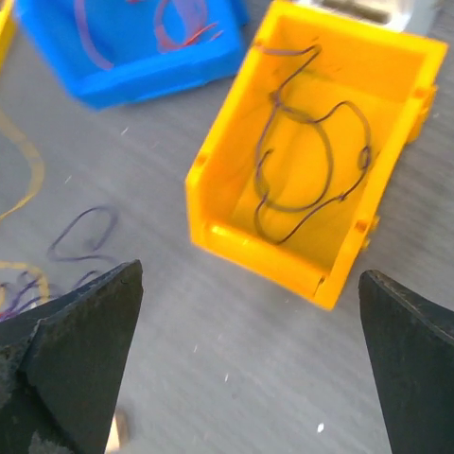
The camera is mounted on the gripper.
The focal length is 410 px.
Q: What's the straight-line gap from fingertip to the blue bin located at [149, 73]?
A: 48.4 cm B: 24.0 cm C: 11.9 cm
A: B
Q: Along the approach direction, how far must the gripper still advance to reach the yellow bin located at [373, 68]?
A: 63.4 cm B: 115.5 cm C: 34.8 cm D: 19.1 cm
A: D
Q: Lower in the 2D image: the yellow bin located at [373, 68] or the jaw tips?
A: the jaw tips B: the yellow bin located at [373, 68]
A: A
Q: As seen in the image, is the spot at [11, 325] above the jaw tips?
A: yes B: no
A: B
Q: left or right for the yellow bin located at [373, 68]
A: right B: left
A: A
